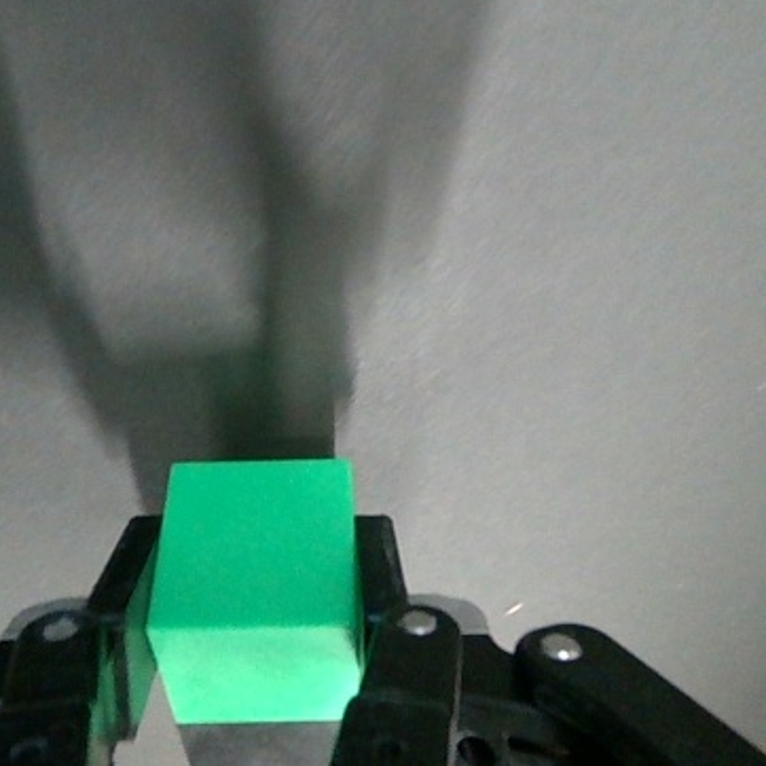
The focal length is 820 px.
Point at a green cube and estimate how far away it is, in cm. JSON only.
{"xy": [252, 618], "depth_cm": 13.1}
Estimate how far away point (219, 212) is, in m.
0.136
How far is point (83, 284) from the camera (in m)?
0.142
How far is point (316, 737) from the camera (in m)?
0.216
